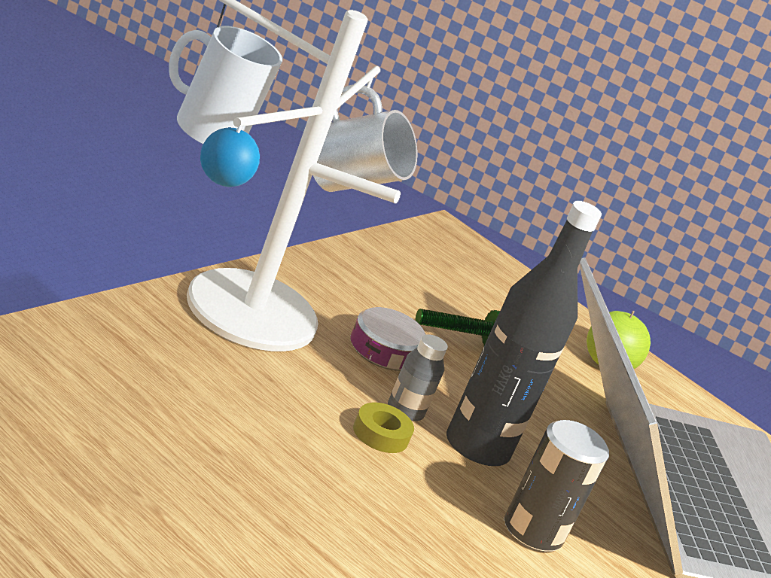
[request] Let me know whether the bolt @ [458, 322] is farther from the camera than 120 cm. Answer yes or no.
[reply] yes
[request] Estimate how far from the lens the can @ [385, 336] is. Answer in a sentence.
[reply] The camera depth at the can @ [385, 336] is 168 cm.
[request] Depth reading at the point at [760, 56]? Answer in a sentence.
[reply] The point at [760, 56] lies at roughly 402 cm from the camera.
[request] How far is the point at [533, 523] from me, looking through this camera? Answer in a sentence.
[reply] Relative to the camera, the point at [533, 523] sits at a depth of 147 cm.
